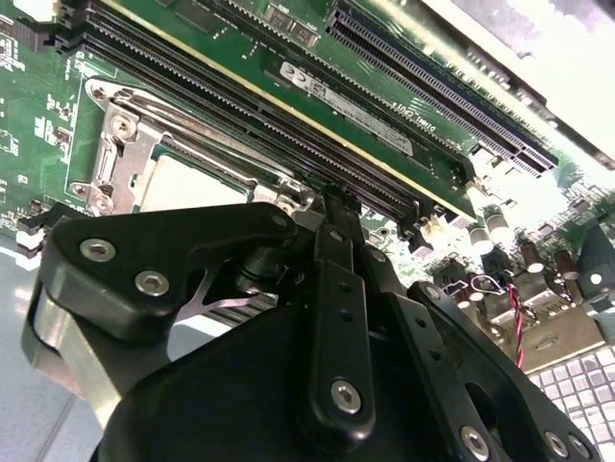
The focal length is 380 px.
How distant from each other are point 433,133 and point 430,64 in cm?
2.9

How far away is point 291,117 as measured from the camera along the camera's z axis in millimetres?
132

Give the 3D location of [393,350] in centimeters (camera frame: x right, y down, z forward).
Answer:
(2.0, 2.9, 8.9)

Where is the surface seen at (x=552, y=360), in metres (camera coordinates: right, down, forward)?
(0.106, 0.057, 0.162)

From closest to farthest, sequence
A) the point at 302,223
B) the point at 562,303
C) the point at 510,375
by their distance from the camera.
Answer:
the point at 510,375, the point at 302,223, the point at 562,303

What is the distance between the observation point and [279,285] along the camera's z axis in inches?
4.49

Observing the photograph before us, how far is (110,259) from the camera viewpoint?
0.073m

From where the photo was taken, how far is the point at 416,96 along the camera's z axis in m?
0.126

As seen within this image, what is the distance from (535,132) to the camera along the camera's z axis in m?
0.130

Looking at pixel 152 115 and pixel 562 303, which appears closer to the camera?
pixel 152 115

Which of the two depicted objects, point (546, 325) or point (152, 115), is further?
point (546, 325)

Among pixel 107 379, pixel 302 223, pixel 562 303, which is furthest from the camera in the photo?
pixel 562 303

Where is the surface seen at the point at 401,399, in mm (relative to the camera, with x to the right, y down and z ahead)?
(19, 35, 77)

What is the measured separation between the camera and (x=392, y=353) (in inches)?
3.50

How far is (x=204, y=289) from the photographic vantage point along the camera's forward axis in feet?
0.324

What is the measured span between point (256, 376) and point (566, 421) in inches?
2.82

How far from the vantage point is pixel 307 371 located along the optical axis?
68 millimetres

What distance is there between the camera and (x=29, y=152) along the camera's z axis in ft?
0.533

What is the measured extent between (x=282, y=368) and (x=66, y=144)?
0.463ft

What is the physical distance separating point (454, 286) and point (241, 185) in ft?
0.348

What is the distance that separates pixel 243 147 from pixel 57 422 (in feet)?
0.497

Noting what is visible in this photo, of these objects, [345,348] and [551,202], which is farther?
[551,202]
